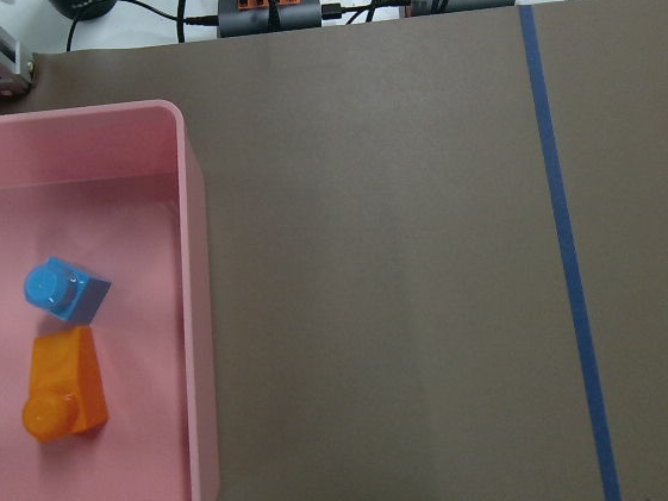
Operator: What does the orange block measure across? Give it in cm.
Robot: I'd say 4.5 cm.
Operator: how big is the orange block lengthwise
Give it in cm.
Robot: Looks like 6.6 cm.
Operator: How far off is the orange block from whoever took this picture? Give it in cm.
Robot: Looks like 31.9 cm.
